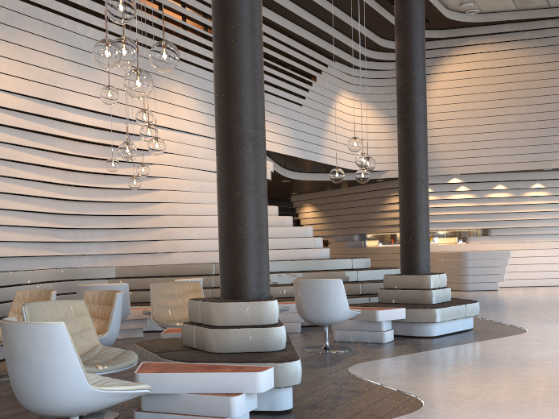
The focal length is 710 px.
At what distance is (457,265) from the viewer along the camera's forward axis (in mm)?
16763

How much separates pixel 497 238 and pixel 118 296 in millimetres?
13672

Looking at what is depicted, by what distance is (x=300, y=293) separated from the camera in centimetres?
734

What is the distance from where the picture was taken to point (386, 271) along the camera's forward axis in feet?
36.1

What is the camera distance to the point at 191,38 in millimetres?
10993

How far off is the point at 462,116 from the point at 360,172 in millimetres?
9468

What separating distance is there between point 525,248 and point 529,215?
83 cm

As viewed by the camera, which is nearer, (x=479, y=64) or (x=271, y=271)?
(x=271, y=271)

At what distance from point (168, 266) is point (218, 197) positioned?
16.8ft

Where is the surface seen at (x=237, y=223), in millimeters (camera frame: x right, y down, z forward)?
(-307, 103, 5135)

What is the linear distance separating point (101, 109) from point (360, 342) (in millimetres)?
4349

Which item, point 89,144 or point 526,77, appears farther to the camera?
point 526,77

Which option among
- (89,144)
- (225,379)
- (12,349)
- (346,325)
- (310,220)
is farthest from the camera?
(310,220)

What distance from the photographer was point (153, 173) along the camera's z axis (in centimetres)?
1006

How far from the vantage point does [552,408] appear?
457cm

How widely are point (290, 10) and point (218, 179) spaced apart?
8.70m

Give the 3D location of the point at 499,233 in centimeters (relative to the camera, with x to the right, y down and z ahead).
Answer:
(534, 60, 1764)

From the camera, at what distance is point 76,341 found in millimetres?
4783

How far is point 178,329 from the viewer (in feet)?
20.9

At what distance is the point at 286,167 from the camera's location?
15.8 m

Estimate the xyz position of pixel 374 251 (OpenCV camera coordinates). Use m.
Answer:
(2.50, 1.13, 18.99)

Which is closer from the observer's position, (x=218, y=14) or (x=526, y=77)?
(x=218, y=14)

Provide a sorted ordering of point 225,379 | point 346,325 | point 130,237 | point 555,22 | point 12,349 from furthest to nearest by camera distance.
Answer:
point 555,22
point 130,237
point 346,325
point 225,379
point 12,349
